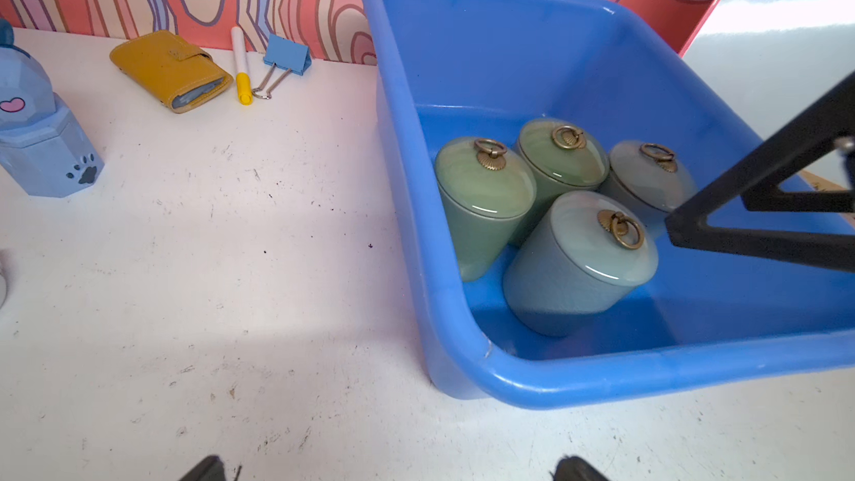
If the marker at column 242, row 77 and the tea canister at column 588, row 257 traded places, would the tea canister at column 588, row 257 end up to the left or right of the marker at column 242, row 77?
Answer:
left
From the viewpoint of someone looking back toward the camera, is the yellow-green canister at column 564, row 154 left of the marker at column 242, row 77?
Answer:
yes
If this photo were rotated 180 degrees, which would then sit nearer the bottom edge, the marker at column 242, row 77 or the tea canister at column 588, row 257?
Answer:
the marker
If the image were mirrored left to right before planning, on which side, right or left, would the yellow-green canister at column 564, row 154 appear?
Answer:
left
